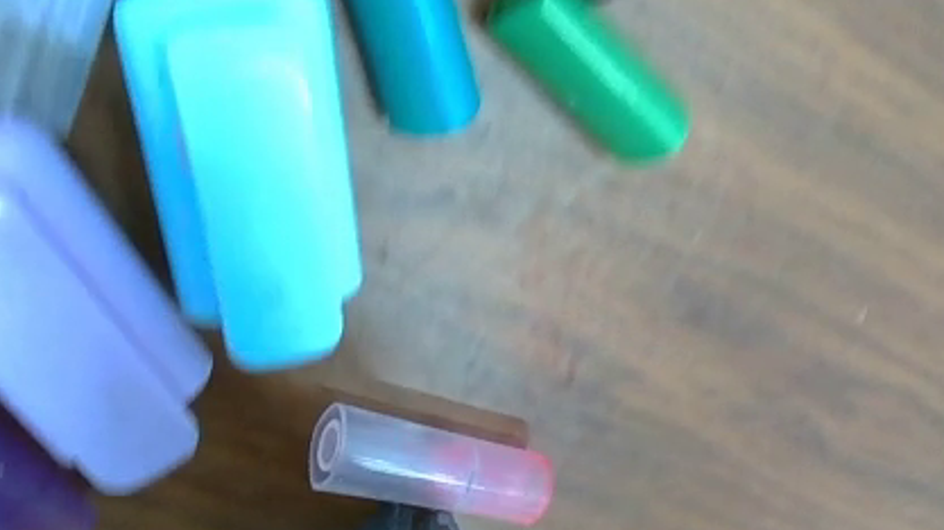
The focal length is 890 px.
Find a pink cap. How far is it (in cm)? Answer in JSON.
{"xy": [431, 467], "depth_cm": 13.5}
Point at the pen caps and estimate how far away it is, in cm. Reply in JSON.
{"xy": [234, 143], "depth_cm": 9.6}
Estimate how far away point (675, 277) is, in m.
0.147
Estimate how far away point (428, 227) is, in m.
0.128
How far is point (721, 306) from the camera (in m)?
0.153
